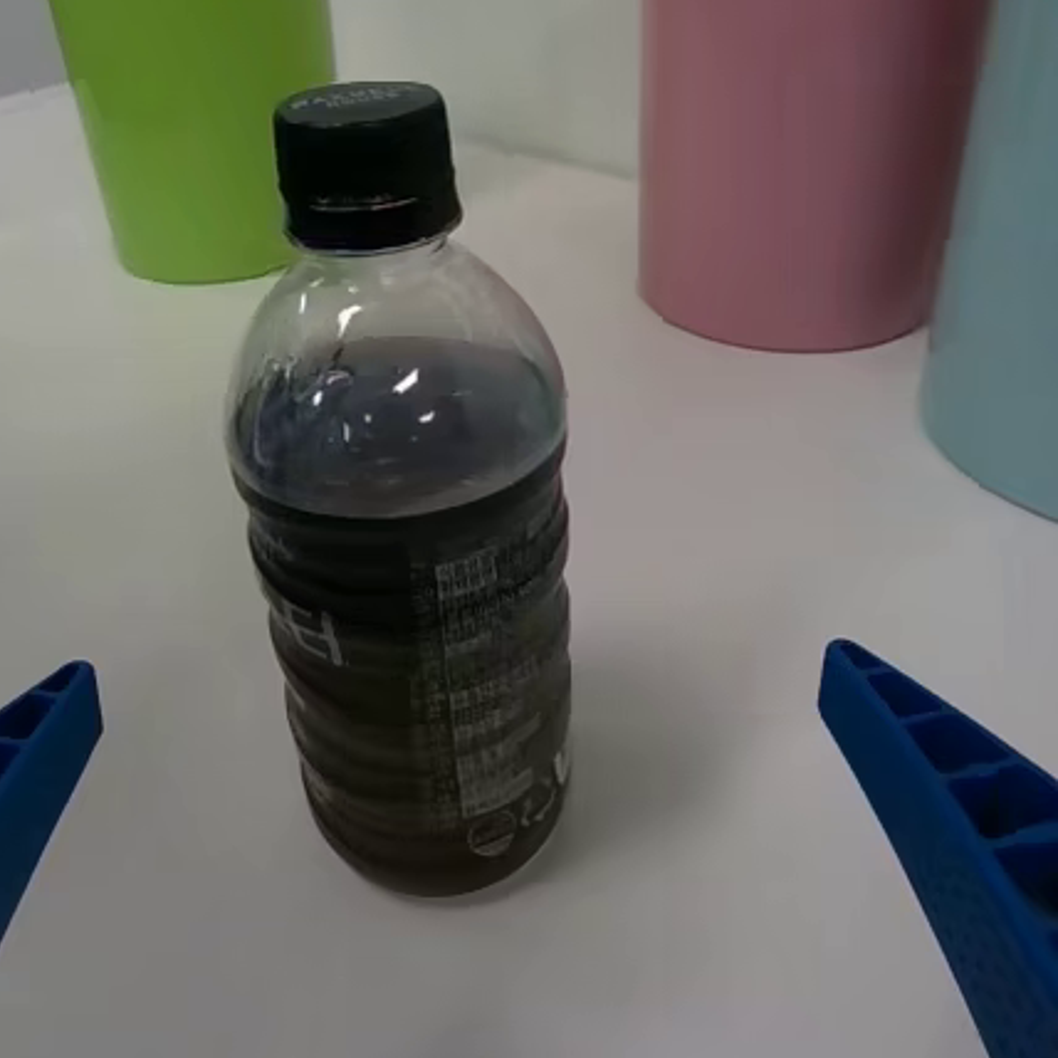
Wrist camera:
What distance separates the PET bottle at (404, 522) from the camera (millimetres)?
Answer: 173 mm
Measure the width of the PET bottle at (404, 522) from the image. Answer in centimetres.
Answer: 6.3 cm
